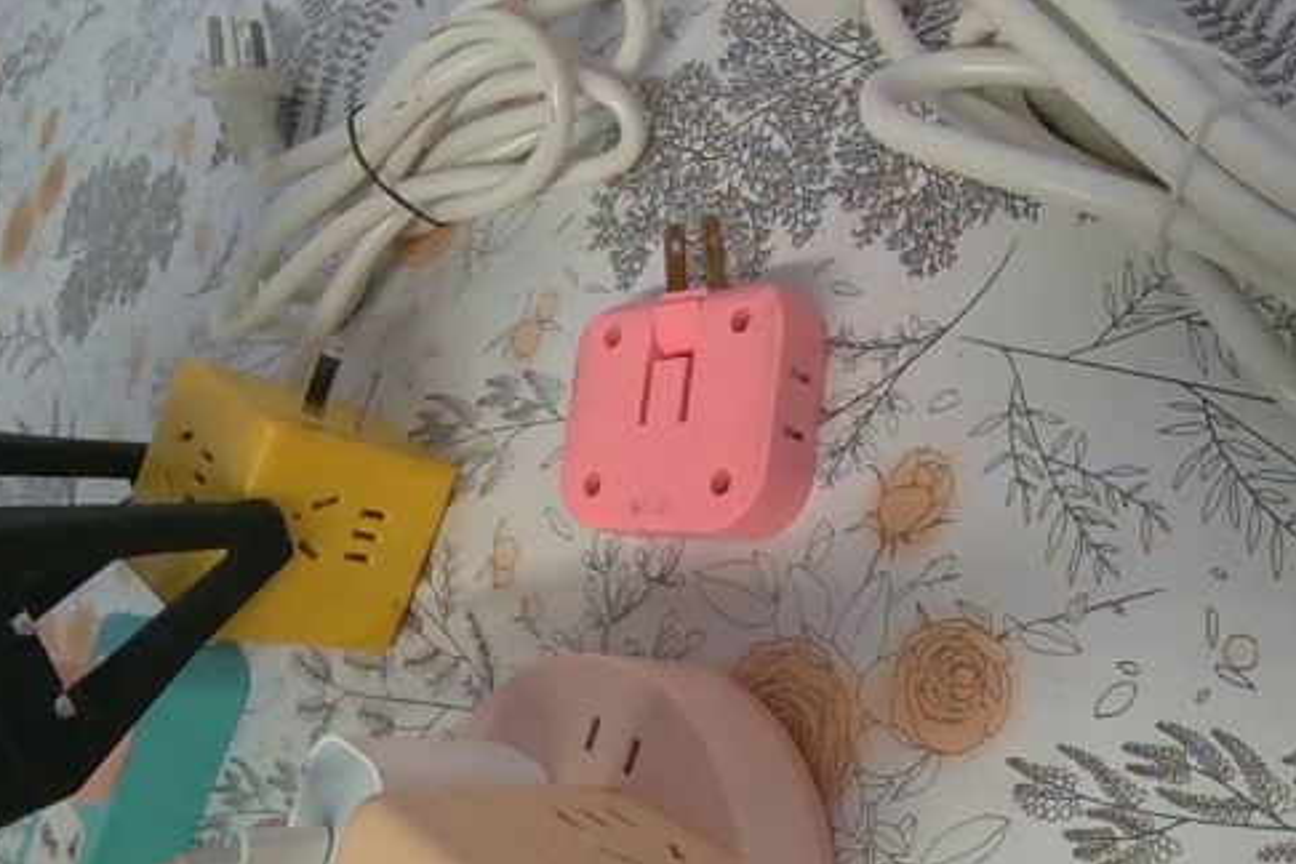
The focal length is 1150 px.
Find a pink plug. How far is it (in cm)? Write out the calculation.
Pixel: (700, 382)
Edge pixels: (680, 533), (715, 223)
Apparent size = sqrt((715 - 680)**2 + (533 - 223)**2) = 312 px
Physical size ~ 7.3 cm
Depth = focal length * physical size / apparent size = 1150 * 7.3 / 312 = 26.9 cm
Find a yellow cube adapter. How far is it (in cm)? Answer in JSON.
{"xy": [252, 444], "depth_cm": 28.4}
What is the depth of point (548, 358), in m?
0.31
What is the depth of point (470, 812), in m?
0.18
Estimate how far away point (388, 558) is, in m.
0.32
